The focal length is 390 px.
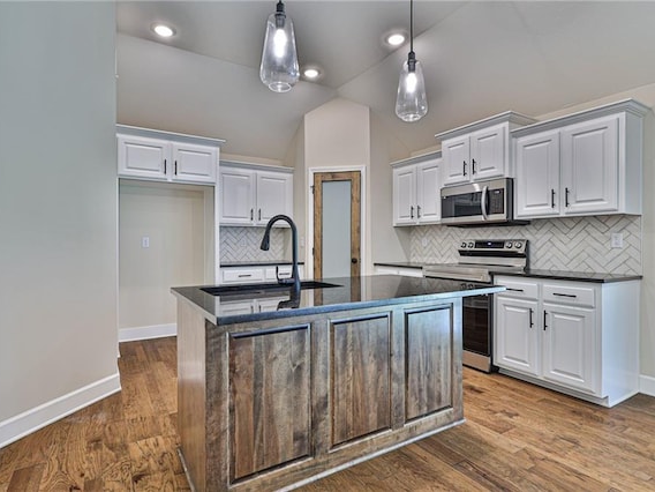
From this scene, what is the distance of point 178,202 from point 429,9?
3476 millimetres

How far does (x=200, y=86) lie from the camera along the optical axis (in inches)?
169

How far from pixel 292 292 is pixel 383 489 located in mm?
1028

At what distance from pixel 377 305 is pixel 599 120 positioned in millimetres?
2473

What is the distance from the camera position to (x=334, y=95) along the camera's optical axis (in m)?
4.92

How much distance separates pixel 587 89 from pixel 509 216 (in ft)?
3.92

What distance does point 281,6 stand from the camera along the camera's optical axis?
1992 millimetres

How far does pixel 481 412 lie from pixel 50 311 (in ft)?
9.80

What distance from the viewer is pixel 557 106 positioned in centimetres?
350

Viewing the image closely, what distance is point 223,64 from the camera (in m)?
4.12

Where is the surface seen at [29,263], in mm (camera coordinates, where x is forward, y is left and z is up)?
(2416, 1884, -113)

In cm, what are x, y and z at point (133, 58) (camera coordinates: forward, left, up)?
(381, 193, 186)

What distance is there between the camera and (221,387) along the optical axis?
63.2 inches

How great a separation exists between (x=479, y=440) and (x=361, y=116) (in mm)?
3844

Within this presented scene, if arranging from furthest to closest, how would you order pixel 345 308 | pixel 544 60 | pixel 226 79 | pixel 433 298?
pixel 226 79, pixel 544 60, pixel 433 298, pixel 345 308

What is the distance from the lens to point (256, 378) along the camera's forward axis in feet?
5.54

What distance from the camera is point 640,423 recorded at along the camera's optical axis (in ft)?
8.23

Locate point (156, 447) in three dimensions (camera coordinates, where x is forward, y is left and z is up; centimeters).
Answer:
(219, 98, -115)

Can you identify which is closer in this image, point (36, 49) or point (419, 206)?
point (36, 49)

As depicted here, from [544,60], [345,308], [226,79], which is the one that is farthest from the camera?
[226,79]

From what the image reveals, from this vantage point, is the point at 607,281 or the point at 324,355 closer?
the point at 324,355

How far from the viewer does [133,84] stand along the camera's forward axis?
4048 millimetres

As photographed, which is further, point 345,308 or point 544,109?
point 544,109
